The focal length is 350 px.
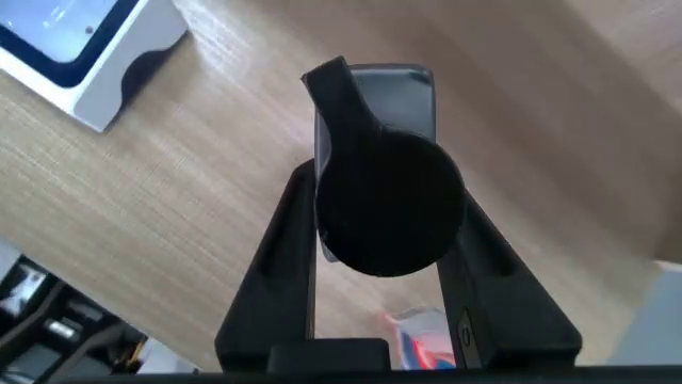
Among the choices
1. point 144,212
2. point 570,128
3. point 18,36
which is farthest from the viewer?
point 570,128

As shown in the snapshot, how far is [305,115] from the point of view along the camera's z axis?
303mm

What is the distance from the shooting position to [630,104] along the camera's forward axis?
0.36 metres

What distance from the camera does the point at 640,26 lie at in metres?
0.32

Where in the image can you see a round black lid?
(389, 203)

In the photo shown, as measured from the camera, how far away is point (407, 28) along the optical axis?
1.055 feet

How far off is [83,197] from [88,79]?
0.10 meters

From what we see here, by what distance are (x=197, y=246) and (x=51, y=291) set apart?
0.65 metres

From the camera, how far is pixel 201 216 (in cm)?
28.7

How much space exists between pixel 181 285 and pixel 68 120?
15.7cm

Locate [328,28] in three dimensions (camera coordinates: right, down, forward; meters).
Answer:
(-0.009, -0.144, 0.309)

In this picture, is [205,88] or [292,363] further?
[205,88]

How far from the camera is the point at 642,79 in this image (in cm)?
36.5

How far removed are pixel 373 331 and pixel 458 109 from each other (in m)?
0.22

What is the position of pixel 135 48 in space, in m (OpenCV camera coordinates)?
(-0.139, -0.097, 0.237)

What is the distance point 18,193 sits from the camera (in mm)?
264

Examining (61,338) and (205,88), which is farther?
(61,338)

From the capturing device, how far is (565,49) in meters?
0.35
